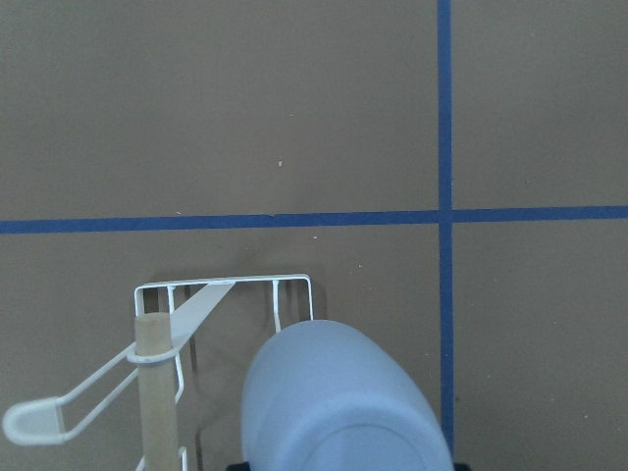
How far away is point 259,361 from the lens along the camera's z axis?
191mm

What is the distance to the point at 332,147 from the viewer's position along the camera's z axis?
34.7cm

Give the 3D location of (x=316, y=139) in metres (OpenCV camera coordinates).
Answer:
(0.002, -0.074, 0.346)

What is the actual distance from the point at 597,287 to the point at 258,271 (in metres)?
0.265

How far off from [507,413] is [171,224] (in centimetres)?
30.4

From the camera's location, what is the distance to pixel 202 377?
0.356 metres

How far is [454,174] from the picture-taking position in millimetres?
349

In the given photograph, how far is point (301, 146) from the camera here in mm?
347

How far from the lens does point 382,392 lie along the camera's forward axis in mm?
151

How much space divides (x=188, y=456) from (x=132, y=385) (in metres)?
0.072

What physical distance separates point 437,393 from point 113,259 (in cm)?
27.4

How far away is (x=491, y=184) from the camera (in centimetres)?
35.0

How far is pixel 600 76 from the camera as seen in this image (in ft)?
1.132

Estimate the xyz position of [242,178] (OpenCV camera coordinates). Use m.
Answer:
(-0.054, -0.045, 0.348)

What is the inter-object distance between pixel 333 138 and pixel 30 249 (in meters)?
0.248

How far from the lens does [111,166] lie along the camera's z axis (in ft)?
1.136

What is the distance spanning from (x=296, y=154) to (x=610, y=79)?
24.6 cm

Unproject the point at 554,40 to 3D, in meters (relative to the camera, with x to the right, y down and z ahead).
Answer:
(0.182, -0.149, 0.343)
